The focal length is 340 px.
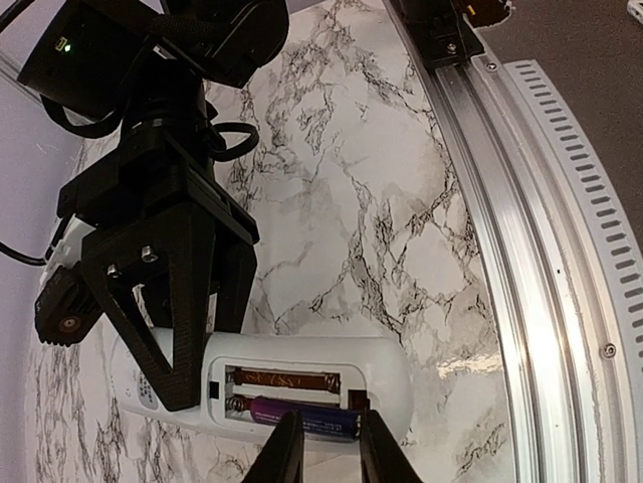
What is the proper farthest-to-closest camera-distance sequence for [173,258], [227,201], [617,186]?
1. [617,186]
2. [227,201]
3. [173,258]

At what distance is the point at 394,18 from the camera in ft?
1.204

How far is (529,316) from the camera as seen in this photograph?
0.198 metres

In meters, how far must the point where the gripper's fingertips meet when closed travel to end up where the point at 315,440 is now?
0.020

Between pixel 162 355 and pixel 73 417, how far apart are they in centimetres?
38.0

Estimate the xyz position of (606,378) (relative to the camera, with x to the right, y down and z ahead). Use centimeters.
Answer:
(18.3, 8.5, 16.0)

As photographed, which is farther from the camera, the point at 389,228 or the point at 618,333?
the point at 389,228

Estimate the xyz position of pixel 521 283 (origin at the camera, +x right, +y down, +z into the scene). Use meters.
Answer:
(0.134, 0.024, 0.208)

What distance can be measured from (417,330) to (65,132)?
0.857 metres

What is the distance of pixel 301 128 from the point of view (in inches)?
13.45

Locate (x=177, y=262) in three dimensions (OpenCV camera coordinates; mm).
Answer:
(-57, 5, 119)

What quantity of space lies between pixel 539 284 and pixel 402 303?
100 millimetres

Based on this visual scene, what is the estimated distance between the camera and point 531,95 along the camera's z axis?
0.255 metres

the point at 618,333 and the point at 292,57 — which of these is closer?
the point at 618,333

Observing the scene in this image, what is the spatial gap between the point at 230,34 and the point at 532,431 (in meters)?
0.299

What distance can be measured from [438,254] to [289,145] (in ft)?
0.626

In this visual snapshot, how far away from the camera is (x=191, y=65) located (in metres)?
0.170

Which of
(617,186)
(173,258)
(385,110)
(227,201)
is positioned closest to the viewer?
(173,258)

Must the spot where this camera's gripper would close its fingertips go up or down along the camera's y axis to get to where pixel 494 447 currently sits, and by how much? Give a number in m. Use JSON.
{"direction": "down", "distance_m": 0.075}

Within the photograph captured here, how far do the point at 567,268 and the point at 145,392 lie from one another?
263 mm

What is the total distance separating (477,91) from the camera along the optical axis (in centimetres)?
27.9

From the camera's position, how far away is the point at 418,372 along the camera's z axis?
214 millimetres

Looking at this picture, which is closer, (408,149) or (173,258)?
(173,258)

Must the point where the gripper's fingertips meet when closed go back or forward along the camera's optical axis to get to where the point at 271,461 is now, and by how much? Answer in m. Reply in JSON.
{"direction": "back", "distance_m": 0.028}

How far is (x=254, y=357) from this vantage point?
0.393ft

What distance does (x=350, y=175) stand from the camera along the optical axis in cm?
29.5

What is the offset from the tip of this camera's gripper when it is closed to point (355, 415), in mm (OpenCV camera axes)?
(8, 2, 11)
